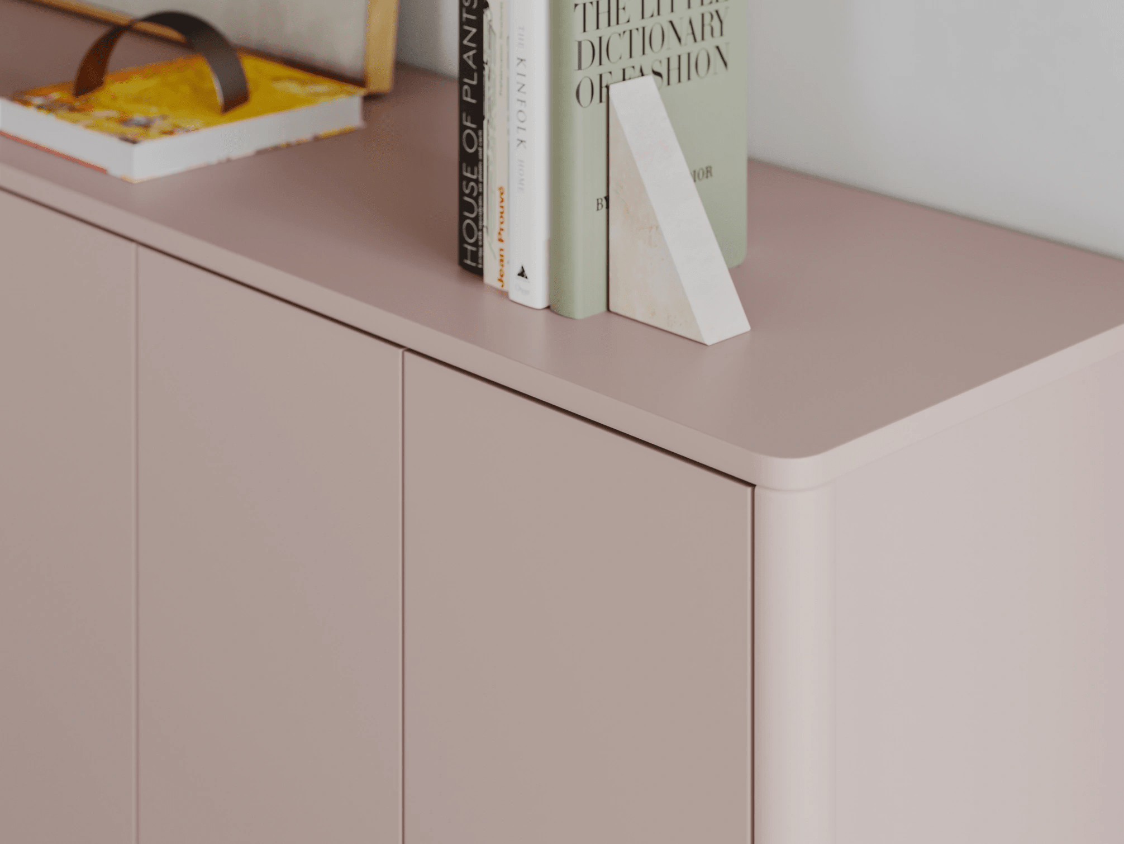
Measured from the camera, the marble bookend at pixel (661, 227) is 136.8 centimetres away.
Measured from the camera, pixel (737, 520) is 126.5 centimetres away.
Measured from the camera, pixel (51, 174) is 164.3 centimetres away.
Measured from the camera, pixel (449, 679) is 145.3 centimetres away.
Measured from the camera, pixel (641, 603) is 132.4 centimetres away.
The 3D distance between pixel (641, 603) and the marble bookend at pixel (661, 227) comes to 22.4 centimetres.
